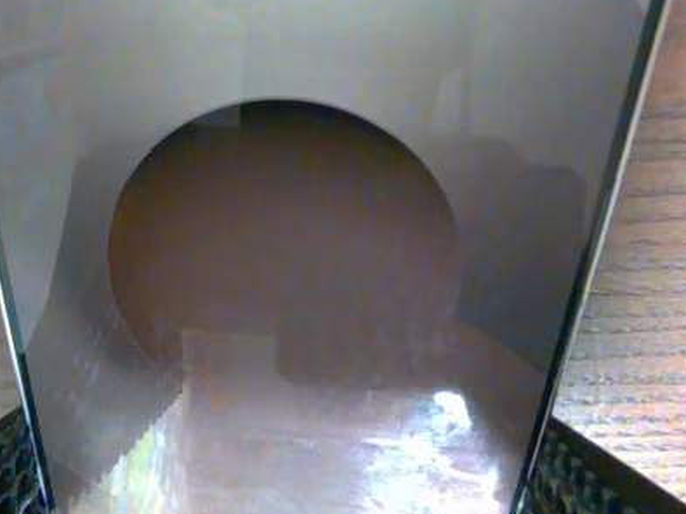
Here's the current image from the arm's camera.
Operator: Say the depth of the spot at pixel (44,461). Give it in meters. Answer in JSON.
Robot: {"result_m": 0.084}
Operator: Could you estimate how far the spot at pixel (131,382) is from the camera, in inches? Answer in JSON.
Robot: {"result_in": 3.3}
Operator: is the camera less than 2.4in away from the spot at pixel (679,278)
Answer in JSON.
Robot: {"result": false}
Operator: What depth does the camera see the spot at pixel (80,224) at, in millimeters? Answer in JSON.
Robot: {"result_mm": 72}
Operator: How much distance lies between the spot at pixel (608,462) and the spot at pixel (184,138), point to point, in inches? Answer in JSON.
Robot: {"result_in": 2.7}
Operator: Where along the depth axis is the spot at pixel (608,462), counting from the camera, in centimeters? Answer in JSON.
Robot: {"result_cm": 7.7}
